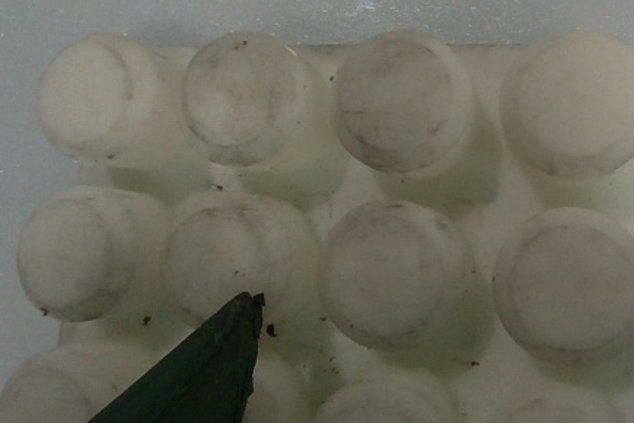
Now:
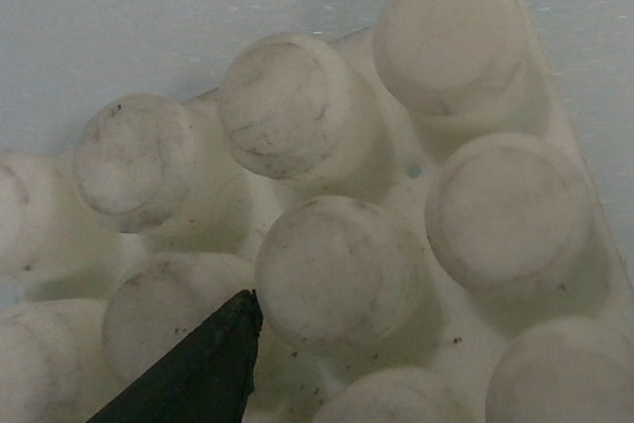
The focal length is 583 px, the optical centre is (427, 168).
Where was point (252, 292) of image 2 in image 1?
on the gripper
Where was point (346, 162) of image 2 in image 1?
moved
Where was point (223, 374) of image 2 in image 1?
on the gripper
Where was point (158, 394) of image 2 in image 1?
on the gripper
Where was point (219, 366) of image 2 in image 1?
on the gripper
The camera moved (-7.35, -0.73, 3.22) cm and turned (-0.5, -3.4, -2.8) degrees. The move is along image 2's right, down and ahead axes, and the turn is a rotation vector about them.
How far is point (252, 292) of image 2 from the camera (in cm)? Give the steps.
Match in image 1: it moves with the camera, so can't triangulate
Estimated depth: about 9.9 cm
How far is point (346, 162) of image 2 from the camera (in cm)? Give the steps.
Match in image 1: it moved, so can't triangulate
Estimated depth: about 10.2 cm
